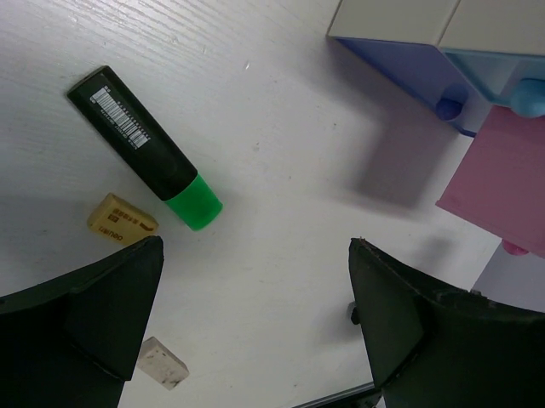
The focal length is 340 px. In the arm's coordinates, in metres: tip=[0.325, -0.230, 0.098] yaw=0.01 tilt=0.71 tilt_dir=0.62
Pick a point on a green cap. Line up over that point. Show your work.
Green cap: pixel (197, 206)
Spot straight below the gripper: (192, 190)
Offset right in the image ≈ 0.003 m
Offset up in the image ≈ -0.011 m
Image right, in the arm's axes = (cos(yaw), sin(yaw)) = (cos(0.01), sin(0.01)) = (1.000, 0.010)
Image up, in the arm's axes = (-sin(yaw), cos(yaw)) = (-0.010, 1.000)
Move = offset right · image right + offset up · image up = 0.003 · (1.000, 0.010) + (-0.011) · (-0.010, 1.000) = (0.003, -0.011) m
Goal = tip + move = (0.325, -0.230) + (0.003, -0.011) = (0.328, -0.241) m
Distance to move = √(0.003² + (-0.011)²) = 0.011 m
Lined up already (within 0.02 m)? 0.011 < 0.02, so yes
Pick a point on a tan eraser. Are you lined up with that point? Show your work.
Tan eraser: pixel (116, 218)
Spot straight below the gripper: (192, 190)
Offset right in the image ≈ -0.043 m
Offset up in the image ≈ -0.008 m
Image right, in the arm's axes = (cos(yaw), sin(yaw)) = (cos(0.01), sin(0.01)) = (1.000, 0.010)
Image up, in the arm's axes = (-sin(yaw), cos(yaw)) = (-0.010, 1.000)
Move = offset right · image right + offset up · image up = -0.043 · (1.000, 0.010) + (-0.008) · (-0.010, 1.000) = (-0.043, -0.008) m
Goal = tip + move = (0.325, -0.230) + (-0.043, -0.008) = (0.282, -0.238) m
Distance to move = √((-0.043)² + (-0.008)²) = 0.044 m
Lined up (within 0.02 m)? 0.044 ≥ 0.02, so no
